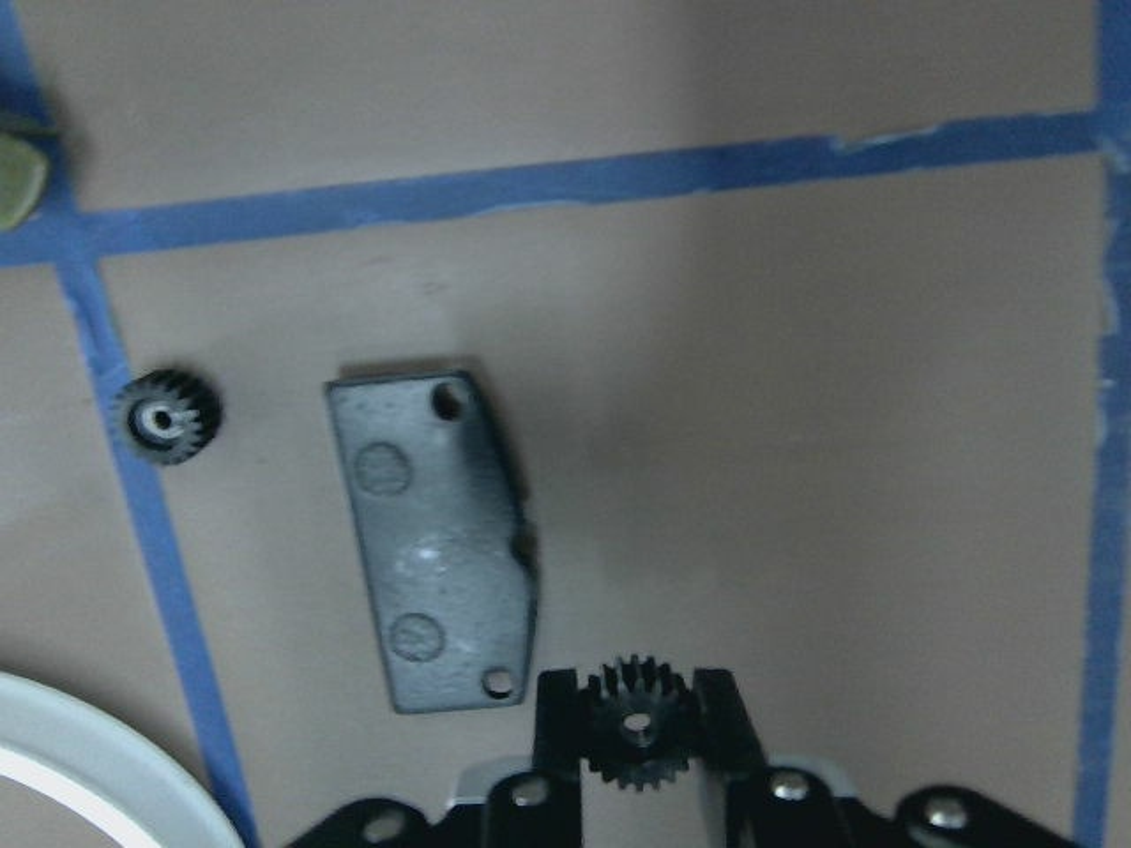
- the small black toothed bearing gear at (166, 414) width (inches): 0.9
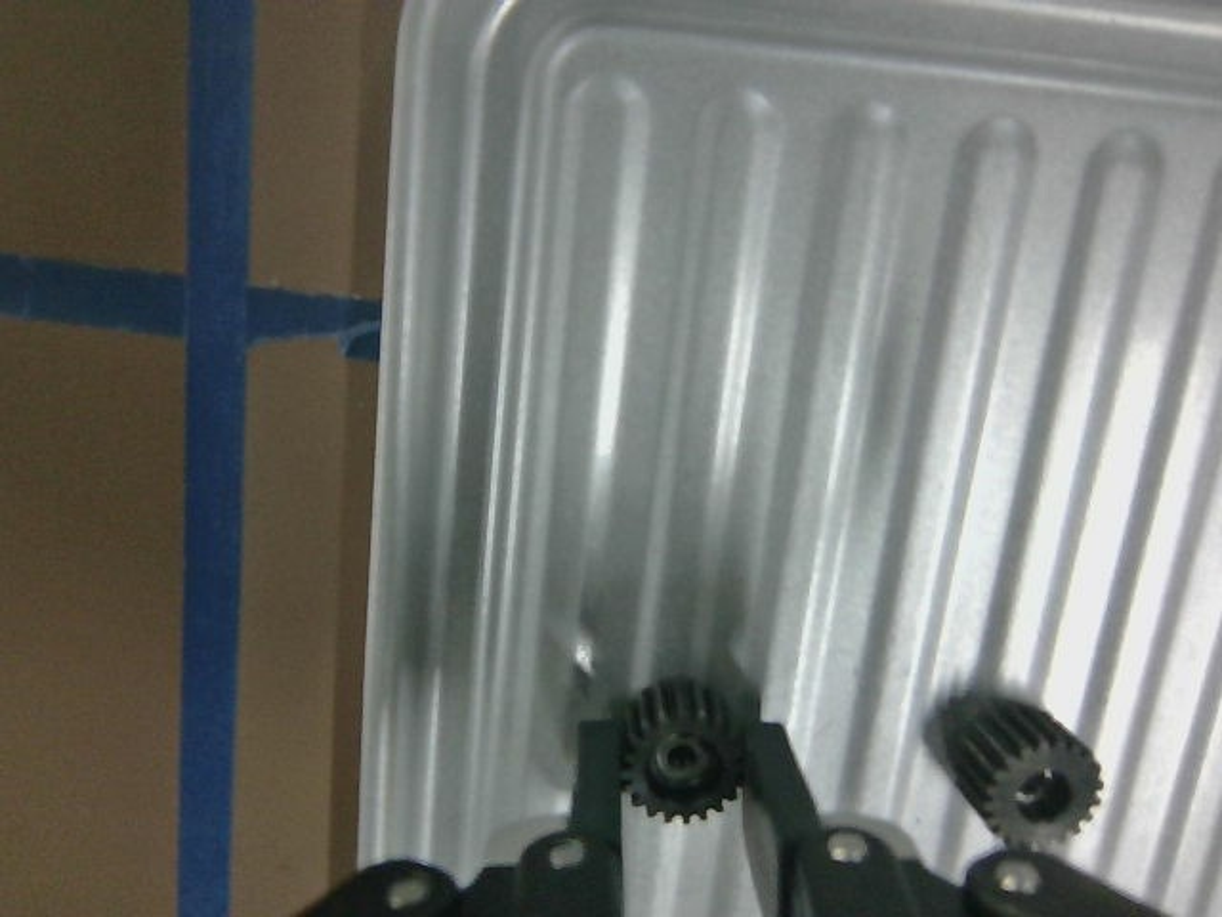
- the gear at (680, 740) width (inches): 0.8
